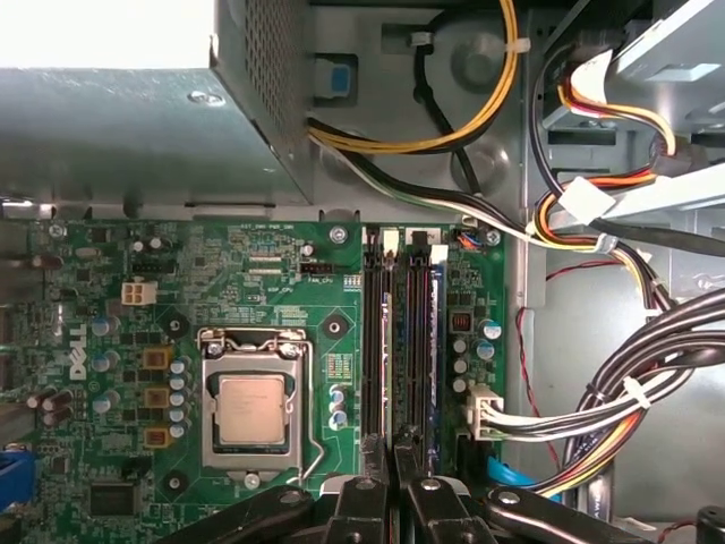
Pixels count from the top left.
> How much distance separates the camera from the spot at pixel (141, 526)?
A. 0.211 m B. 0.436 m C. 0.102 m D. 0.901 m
A. 0.211 m
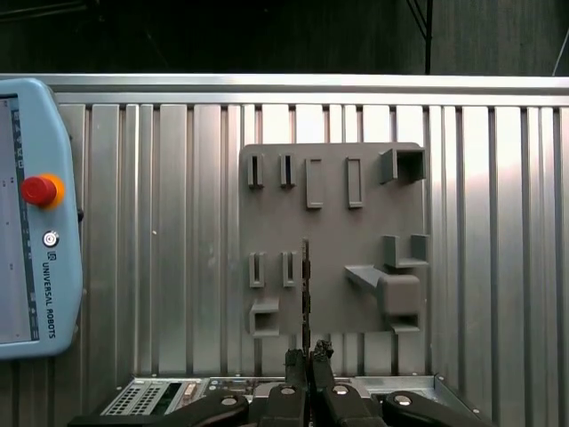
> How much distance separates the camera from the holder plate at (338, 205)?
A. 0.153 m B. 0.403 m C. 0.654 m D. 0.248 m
B. 0.403 m
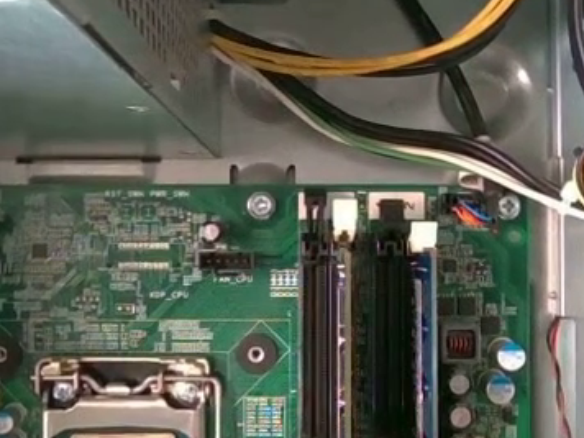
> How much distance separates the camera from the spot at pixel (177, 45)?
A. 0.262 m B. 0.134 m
B. 0.134 m
